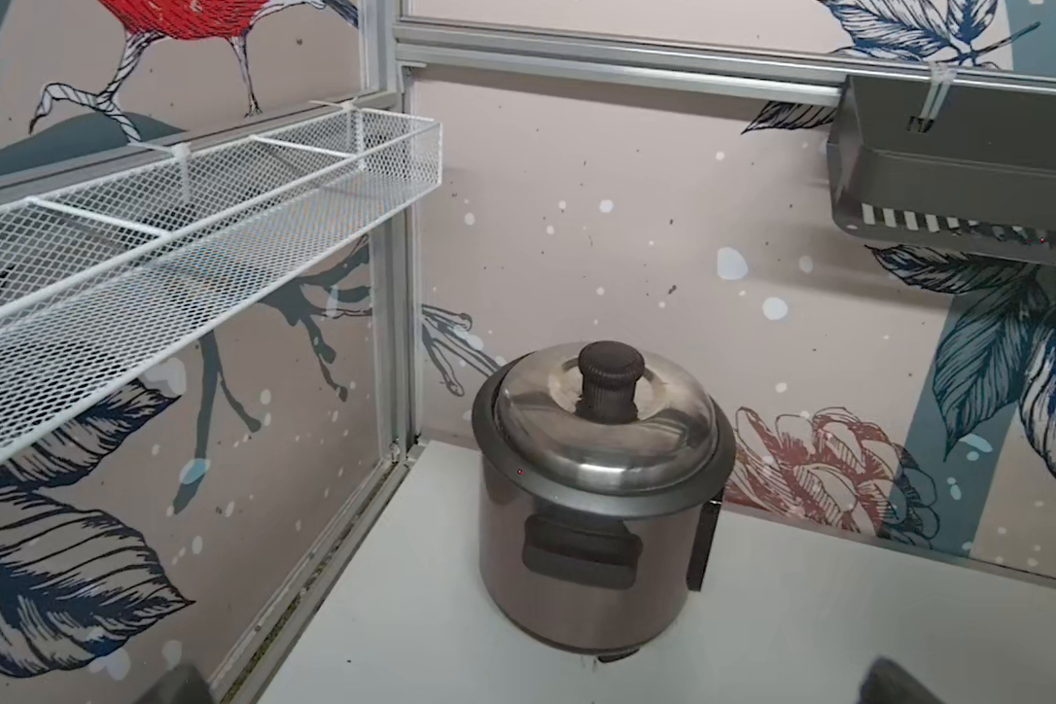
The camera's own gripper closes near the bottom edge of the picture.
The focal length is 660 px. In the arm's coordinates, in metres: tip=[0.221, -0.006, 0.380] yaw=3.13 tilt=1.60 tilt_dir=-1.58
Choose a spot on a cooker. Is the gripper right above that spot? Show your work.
Cooker: at (597, 546)
Spot straight below the gripper: below the image
Error right in the image ≈ 0.068 m
Error up in the image ≈ 0.275 m
Image right, in the arm's axes = (cos(yaw), sin(yaw)) = (cos(3.13), sin(3.13)) = (-1.000, 0.012)
Image up, in the arm's axes = (-sin(yaw), cos(yaw)) = (-0.012, -1.000)
Move = error right × image right + error up × image up = 0.068 × (-1.000, 0.012) + 0.275 × (-0.012, -1.000) = (-0.071, -0.274) m
Target = tip + move = (0.221, -0.006) + (-0.071, -0.274) = (0.150, -0.280) m
Length of the move = √((-0.071)² + (-0.274)²) = 0.283 m
Lined up (within 0.02 m)? 0.283 ≥ 0.02, so no
